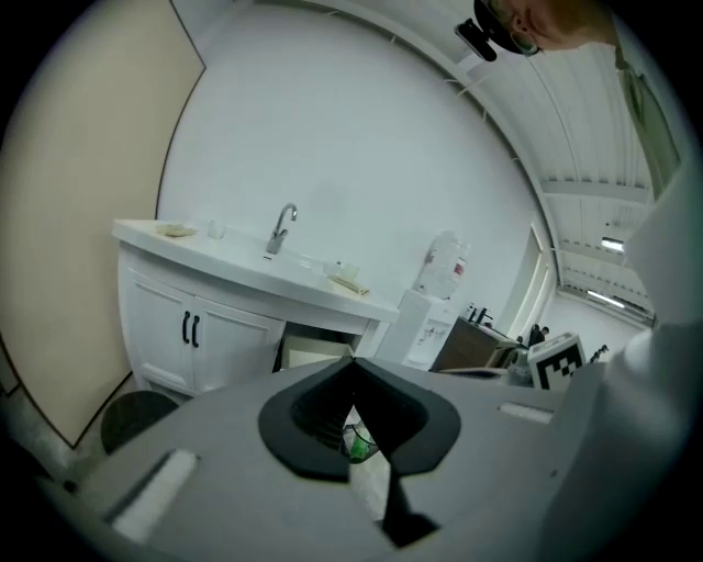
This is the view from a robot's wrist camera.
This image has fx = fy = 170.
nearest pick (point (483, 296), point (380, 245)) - Point (380, 245)
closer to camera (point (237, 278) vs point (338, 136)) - Point (237, 278)
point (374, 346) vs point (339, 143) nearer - Point (339, 143)
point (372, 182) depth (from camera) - 0.900 m
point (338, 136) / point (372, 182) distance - 0.335 m
